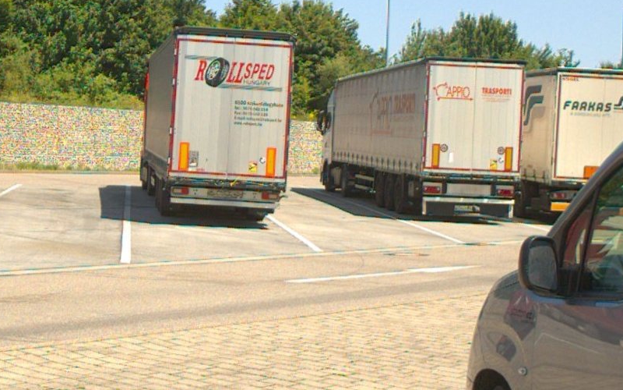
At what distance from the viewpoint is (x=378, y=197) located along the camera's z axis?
3837 centimetres

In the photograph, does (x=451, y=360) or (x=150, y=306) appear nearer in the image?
(x=451, y=360)

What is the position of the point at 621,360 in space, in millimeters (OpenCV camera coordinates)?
(1022, 524, 4366)

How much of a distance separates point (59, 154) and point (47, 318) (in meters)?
41.5

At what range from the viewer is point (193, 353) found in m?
9.08

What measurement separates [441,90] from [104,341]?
2416 cm

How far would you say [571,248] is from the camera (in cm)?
494

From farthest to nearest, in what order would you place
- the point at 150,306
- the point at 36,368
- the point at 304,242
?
the point at 304,242, the point at 150,306, the point at 36,368

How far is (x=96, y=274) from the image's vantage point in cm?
1656

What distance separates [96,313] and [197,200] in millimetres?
14726

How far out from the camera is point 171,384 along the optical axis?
7862 mm

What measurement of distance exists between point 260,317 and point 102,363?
10.8 feet

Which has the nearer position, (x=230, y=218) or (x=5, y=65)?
(x=230, y=218)

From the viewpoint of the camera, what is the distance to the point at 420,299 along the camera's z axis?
1297 centimetres

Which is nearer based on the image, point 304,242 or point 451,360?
point 451,360

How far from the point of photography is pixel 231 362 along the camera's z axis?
8.74 meters

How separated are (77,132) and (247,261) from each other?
3477 cm

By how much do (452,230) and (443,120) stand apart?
4111 mm

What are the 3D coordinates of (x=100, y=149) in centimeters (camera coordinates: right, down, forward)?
(-911, -189, 5401)

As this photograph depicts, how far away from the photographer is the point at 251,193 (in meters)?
27.1

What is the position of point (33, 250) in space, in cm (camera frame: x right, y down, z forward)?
(-438, 84, 1954)

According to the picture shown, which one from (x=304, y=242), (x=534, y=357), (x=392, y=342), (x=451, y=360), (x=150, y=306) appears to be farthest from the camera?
(x=304, y=242)

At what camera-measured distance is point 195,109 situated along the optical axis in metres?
26.5
